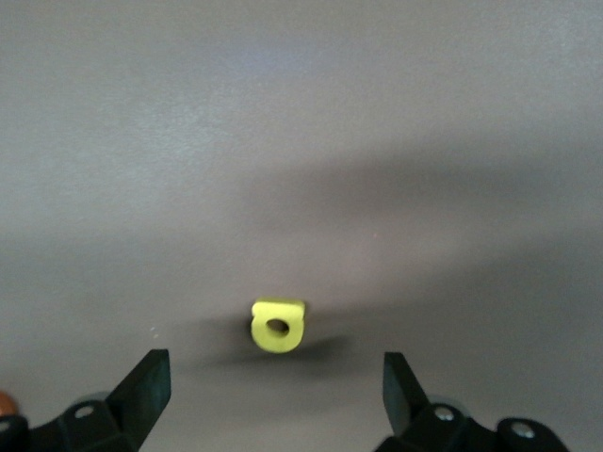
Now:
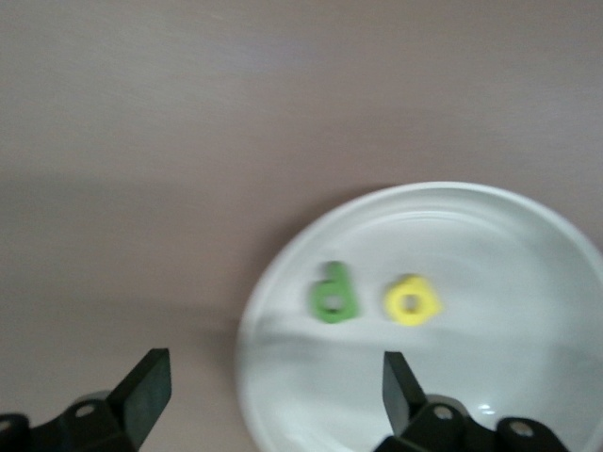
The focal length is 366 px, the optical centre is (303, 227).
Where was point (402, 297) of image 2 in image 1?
out of view
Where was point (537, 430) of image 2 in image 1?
on the gripper
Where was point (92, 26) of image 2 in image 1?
[488, 146]
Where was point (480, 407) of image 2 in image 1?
out of view
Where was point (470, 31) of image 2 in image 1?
out of view
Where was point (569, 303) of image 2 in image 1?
out of view
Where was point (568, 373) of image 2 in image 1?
out of view
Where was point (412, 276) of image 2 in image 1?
out of view
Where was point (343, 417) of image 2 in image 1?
out of view
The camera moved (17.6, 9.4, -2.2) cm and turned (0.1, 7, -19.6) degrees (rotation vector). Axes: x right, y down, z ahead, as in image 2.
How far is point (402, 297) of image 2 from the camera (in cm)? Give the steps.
Match in image 1: out of view, so can't triangulate
Depth by eye: about 20.1 cm
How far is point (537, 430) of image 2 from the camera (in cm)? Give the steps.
Match in image 1: it moves with the camera, so can't triangulate
Depth by eye: about 9.5 cm
